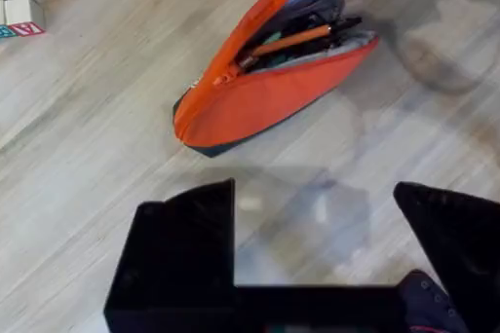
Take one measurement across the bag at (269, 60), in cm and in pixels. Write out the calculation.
True span ≈ 21.7 cm
Endpoints: (174, 126), (342, 11)
Apparent span = √((342 − 174)² + (126 − 11)²) = 204 px
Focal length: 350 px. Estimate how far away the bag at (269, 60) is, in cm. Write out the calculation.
Distance from the camera = focal length × true span / apparent span = 350 × 21.7 / 204 = 37.2 cm
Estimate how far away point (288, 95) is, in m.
0.357
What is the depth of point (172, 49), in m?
0.427
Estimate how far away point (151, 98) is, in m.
0.423
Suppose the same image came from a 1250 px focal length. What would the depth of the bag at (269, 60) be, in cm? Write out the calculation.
Distance from the camera = focal length × true span / apparent span = 1250 × 21.7 / 204 = 133.0 cm
